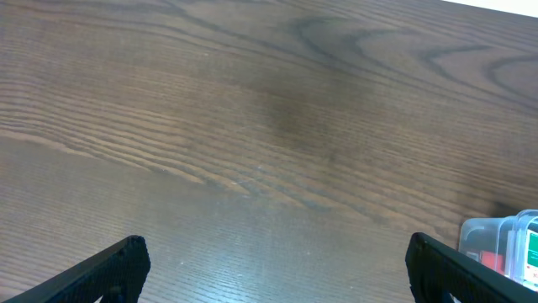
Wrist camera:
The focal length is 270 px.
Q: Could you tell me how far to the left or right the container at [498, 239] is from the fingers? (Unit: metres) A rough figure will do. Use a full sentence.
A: The left/right displacement of the container at [498, 239] relative to the tool tip is 0.25 m right.
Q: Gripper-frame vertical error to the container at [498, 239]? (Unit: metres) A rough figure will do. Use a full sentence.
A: In the end effector's frame, the vertical correction needed to align with the container at [498, 239] is 0.14 m down.
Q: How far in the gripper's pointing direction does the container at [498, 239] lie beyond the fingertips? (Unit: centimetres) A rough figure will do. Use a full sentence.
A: The axial distance from the jaws to the container at [498, 239] is 15 cm.
